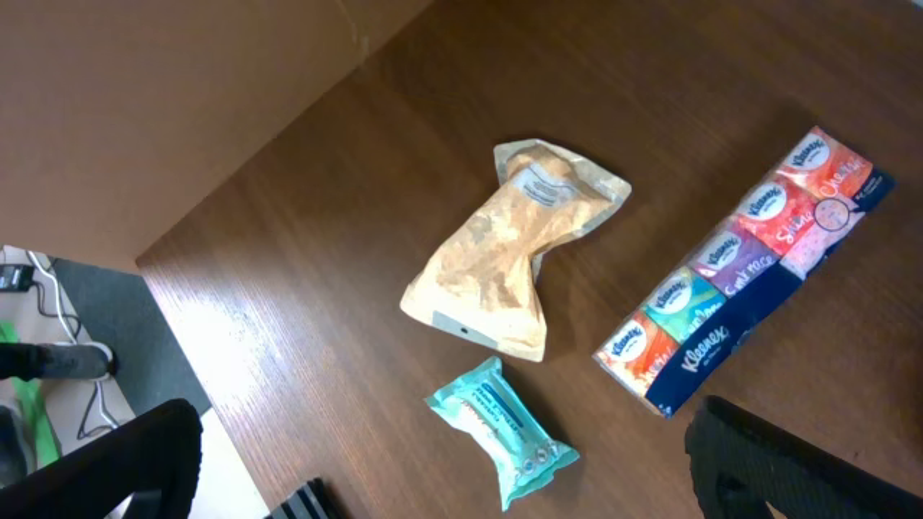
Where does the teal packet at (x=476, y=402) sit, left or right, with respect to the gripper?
Right
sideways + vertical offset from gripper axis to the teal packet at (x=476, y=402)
1.3 cm to the right, 21.8 cm down
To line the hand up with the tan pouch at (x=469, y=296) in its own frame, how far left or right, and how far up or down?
0.7 cm to the right, 15.2 cm down
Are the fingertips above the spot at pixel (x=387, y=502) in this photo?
Yes
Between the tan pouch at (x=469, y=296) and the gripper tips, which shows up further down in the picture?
The gripper tips
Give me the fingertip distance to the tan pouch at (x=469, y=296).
Approximately 34.7 cm
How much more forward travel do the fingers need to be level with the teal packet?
Approximately 24.1 cm
